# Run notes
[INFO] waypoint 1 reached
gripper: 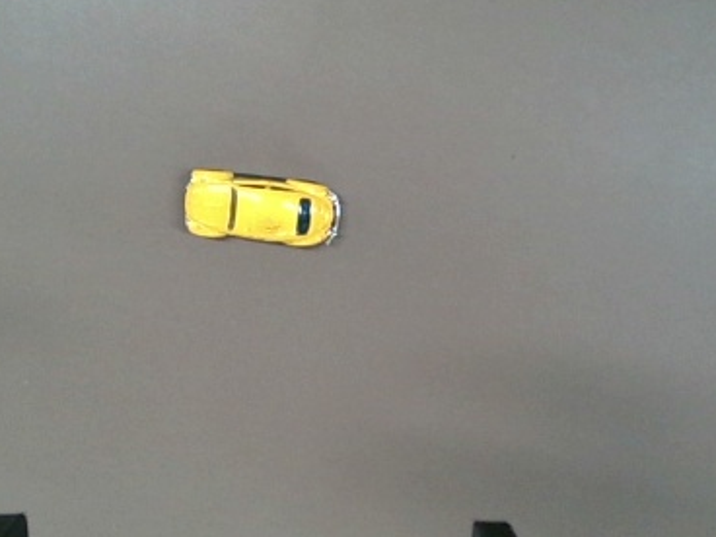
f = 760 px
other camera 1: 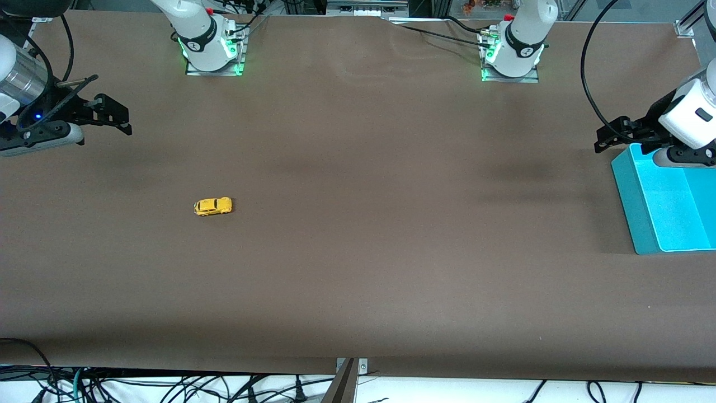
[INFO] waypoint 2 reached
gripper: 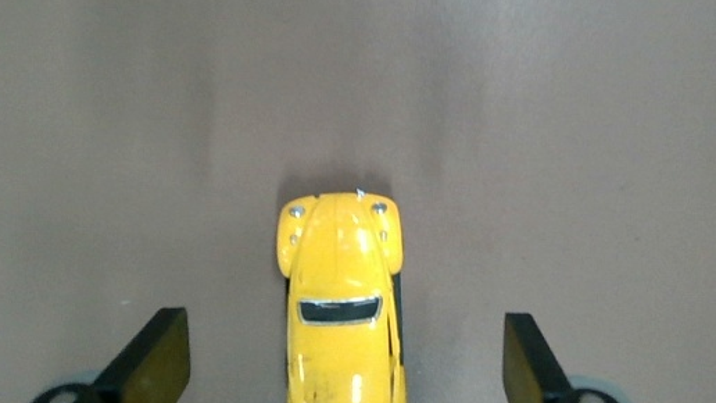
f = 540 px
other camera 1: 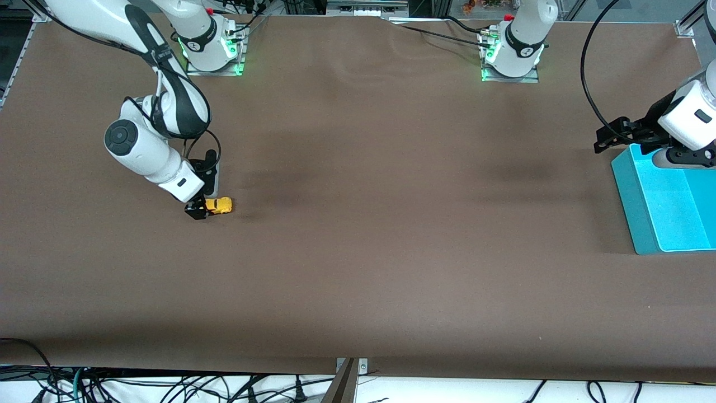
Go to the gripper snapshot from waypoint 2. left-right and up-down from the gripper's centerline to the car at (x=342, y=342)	left 0.4 cm / down 1.7 cm
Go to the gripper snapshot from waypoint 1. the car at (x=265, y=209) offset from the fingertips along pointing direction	36.2 cm
